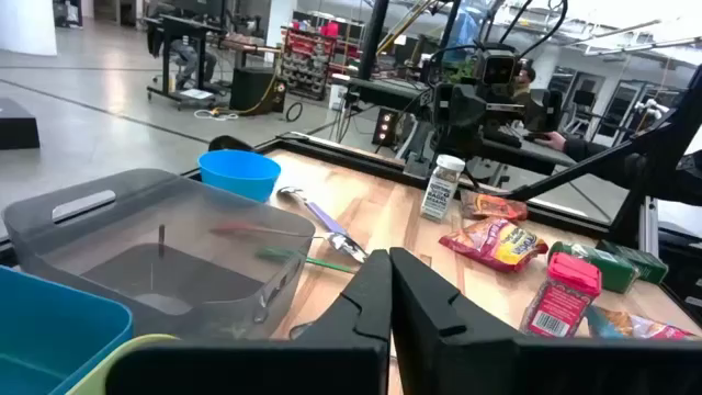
what's the real distance the spot at (94,209) to the spot at (116,125)
Give it in metres. Roughly is fine. Format: JSON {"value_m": 3.6}
The spot at (666,373) vs the spot at (105,38): is the first one nearer the camera? Format: JSON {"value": true}
depth from camera for the spot at (45,249)
Give it in metres. Roughly is fine. Format: JSON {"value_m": 0.3}
Check if the spot at (94,209) is closer to camera than the spot at (139,156). Format: JSON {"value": true}
how far away is the spot at (116,125) from the camera in this shot
Give it in metres. Roughly is fine. Format: JSON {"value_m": 3.3}
Tell me the distance from the viewpoint to the spot at (349,40). Give it in metres. Roughly is fine. Format: JSON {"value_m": 4.9}
how far away is the spot at (666,373) from the spot at (105,38)
Give it in metres. Roughly is fine. Format: JSON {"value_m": 7.6}
